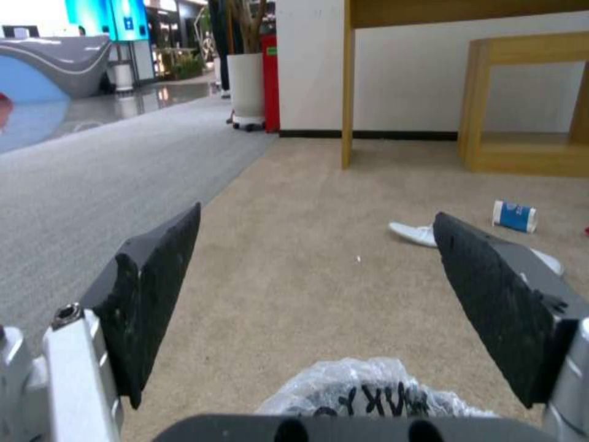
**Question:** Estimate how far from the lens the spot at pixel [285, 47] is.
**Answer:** Close to 211.4 centimeters.

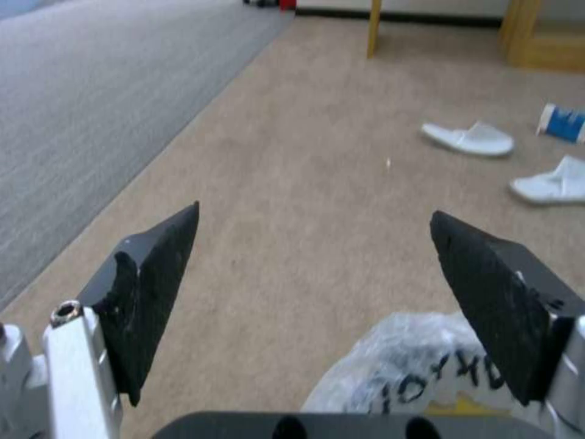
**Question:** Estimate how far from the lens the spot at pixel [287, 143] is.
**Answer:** Close to 93.3 centimeters.

